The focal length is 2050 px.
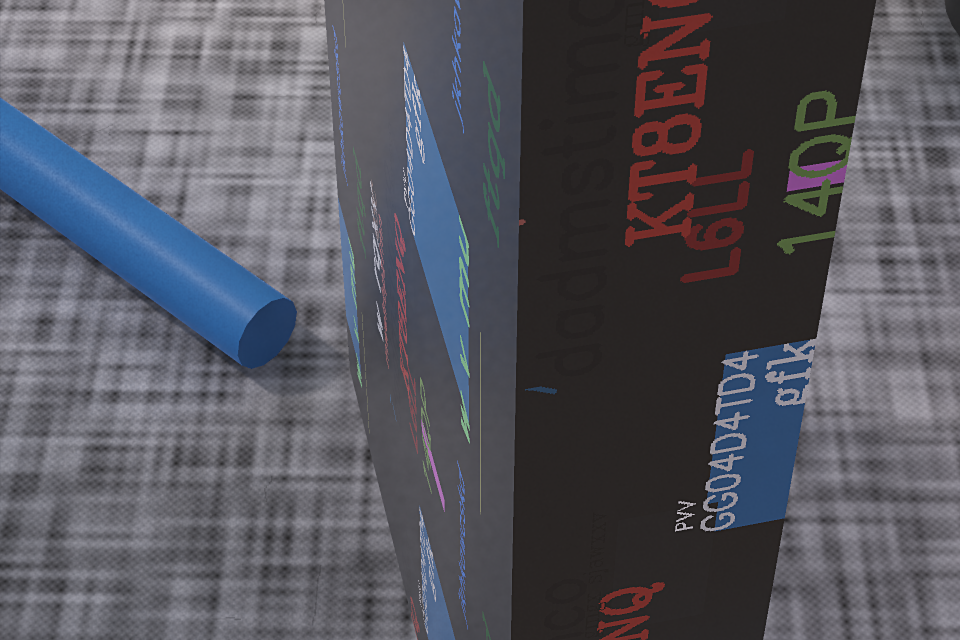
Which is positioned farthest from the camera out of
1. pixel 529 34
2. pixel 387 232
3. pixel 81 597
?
pixel 81 597

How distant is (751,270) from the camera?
32.9 cm

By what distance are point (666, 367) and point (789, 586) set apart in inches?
9.98

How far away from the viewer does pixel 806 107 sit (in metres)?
0.31

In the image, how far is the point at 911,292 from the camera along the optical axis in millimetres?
658

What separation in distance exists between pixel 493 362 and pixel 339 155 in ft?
0.70

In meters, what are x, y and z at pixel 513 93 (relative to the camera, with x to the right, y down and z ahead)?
(0.005, -0.033, 0.297)

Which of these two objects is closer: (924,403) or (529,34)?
(529,34)

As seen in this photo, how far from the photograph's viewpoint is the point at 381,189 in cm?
47.5

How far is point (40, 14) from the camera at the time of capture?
755 mm

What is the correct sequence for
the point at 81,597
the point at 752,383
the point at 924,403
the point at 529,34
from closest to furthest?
the point at 529,34, the point at 752,383, the point at 81,597, the point at 924,403

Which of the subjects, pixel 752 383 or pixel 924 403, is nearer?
pixel 752 383

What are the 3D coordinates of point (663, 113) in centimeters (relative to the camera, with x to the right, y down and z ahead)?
(2.7, -3.0, 30.0)

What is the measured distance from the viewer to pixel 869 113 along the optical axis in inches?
28.25

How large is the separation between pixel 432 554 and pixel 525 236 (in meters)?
0.20

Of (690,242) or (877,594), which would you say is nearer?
(690,242)

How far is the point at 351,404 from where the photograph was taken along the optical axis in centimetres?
62.6

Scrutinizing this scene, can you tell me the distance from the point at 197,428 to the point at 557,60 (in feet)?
1.16

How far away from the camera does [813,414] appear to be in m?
0.62

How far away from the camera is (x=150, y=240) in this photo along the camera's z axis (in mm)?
639

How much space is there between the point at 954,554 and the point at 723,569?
219mm

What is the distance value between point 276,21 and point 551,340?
0.45m

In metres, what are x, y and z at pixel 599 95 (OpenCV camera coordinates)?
(0.017, -0.032, 0.294)
